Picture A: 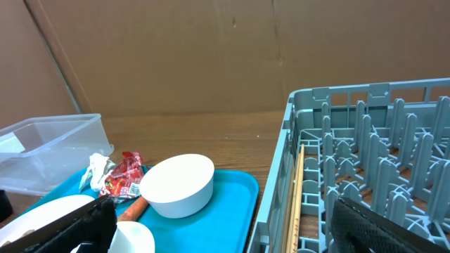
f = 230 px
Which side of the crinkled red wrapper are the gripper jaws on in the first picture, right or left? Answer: Right.
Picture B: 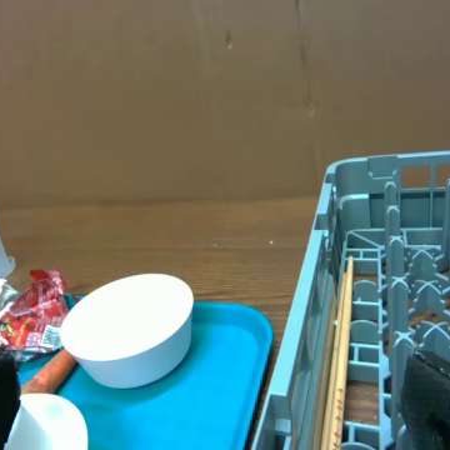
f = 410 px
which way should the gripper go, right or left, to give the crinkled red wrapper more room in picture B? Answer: Right.
